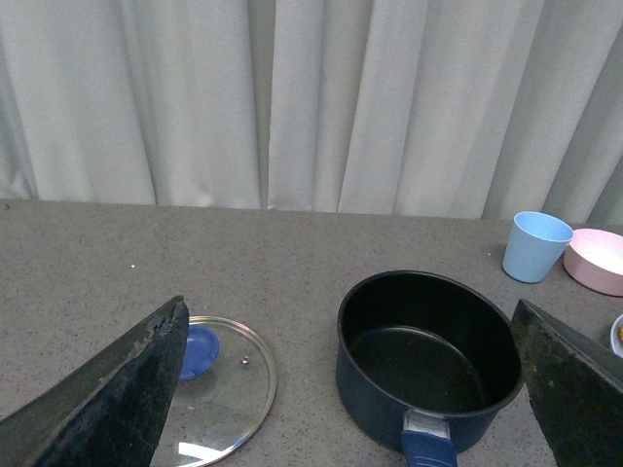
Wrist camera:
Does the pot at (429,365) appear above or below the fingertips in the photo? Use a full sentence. In the photo, the pot at (429,365) is below the fingertips.
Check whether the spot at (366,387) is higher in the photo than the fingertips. No.
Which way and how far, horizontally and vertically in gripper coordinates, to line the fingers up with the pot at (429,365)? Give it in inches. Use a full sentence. To line the gripper up with the pot at (429,365) in its own frame, it should move 4.7 inches right and 10.4 inches down.
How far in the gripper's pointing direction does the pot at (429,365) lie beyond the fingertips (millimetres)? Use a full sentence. The fingertips would draw even with the pot at (429,365) after a forward move of 218 millimetres.
